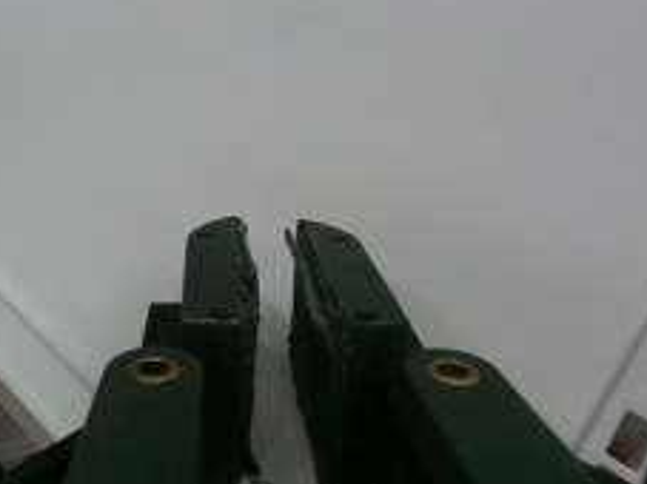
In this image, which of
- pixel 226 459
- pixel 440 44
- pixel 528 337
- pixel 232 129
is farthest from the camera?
pixel 440 44

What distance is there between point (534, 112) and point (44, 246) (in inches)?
4.76

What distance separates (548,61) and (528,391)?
0.361ft

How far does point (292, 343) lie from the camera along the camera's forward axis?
9.1cm

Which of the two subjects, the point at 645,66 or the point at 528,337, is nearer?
the point at 528,337

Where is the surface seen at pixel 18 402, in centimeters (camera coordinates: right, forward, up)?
(-4.6, 8.8, -2.5)

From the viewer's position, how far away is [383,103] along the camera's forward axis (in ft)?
0.524

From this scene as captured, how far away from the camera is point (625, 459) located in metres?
0.090

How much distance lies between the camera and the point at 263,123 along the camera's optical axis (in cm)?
14.9

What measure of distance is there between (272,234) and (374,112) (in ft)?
0.198

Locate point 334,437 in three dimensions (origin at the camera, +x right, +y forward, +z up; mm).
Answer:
(1, 73, -22)

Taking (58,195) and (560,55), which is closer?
(58,195)

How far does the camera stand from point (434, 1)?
20.0 cm

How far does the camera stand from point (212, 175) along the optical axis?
0.135m

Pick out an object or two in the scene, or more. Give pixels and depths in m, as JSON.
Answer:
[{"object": "flat white lid", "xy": [326, 75], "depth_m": 0.166}]

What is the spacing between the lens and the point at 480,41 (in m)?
0.185

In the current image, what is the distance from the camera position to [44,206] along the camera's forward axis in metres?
0.121

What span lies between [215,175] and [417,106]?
0.186 feet
